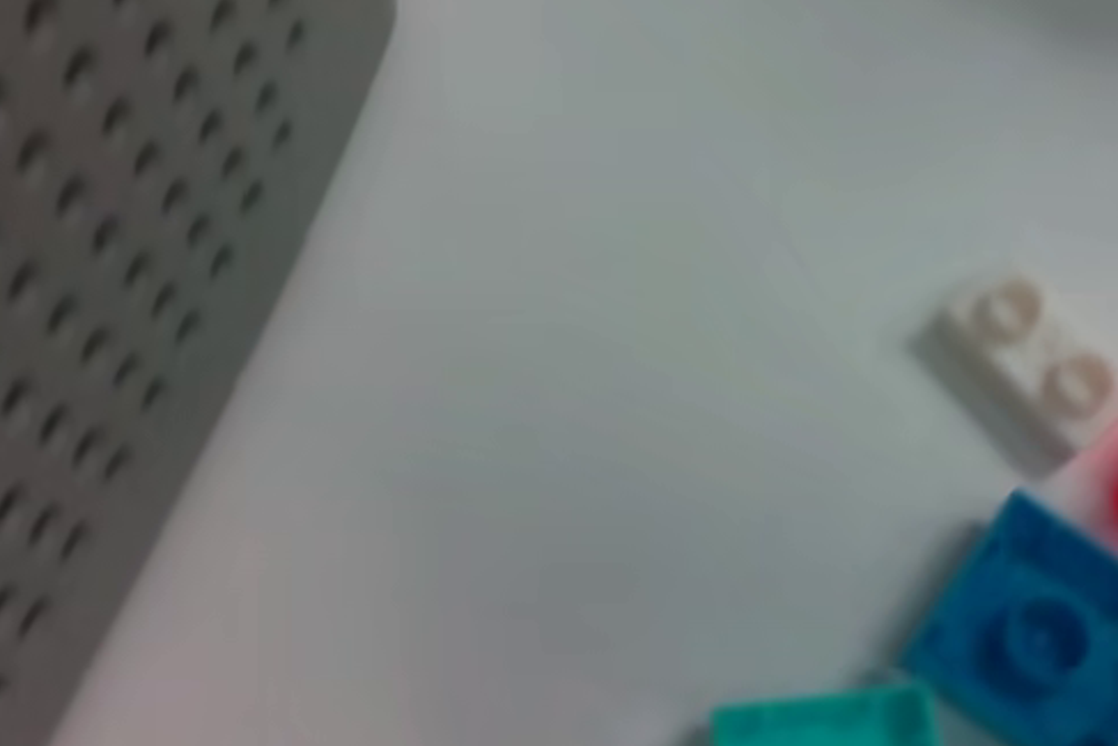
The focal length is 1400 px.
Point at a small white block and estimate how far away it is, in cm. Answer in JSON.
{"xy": [1041, 373], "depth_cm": 21.7}
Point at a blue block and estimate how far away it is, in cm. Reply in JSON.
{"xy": [1045, 641], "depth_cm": 20.5}
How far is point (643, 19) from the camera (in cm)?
24.5
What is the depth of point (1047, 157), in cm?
24.0
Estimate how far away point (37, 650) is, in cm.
17.8
